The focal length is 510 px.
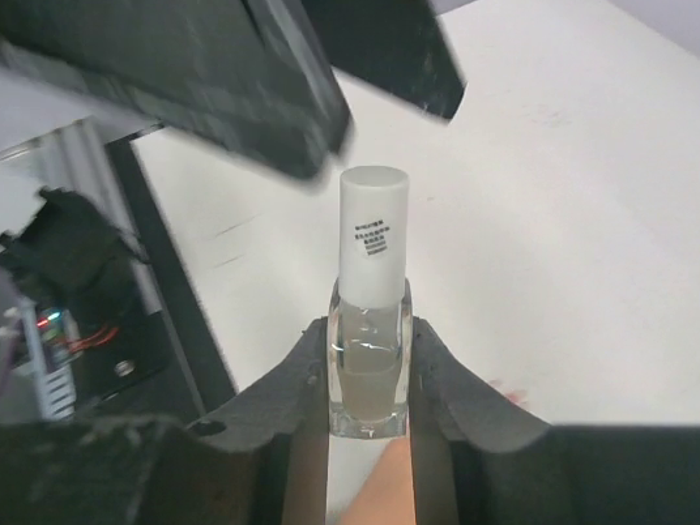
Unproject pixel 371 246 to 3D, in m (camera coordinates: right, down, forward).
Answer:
(0.005, -0.004, 0.112)

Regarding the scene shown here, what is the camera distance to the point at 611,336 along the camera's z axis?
1.501 feet

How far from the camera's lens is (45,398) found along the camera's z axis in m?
0.487

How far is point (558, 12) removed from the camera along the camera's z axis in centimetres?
73.9

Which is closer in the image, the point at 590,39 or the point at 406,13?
the point at 406,13

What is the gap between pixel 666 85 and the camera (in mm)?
630

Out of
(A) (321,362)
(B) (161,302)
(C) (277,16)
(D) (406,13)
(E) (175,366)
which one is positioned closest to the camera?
(C) (277,16)

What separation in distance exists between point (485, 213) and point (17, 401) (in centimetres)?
50.0

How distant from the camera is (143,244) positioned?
0.583 meters

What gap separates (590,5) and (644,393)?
0.594 metres

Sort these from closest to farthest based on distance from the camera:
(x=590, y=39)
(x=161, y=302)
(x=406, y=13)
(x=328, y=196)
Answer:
(x=406, y=13), (x=161, y=302), (x=328, y=196), (x=590, y=39)

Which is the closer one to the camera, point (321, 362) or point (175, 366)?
point (321, 362)

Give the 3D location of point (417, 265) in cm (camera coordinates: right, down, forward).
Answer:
(7.0, 0.4, 52.4)

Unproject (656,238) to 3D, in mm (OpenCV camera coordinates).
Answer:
(317, -25, 509)

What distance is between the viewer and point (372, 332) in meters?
0.116

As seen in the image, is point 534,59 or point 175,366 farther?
point 534,59

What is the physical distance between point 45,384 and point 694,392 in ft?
1.947

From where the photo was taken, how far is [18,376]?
19.84 inches

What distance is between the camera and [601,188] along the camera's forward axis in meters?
0.553

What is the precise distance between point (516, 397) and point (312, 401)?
0.388 metres

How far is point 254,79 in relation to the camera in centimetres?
7.2

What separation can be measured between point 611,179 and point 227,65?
0.581 meters

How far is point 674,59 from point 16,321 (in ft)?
2.794
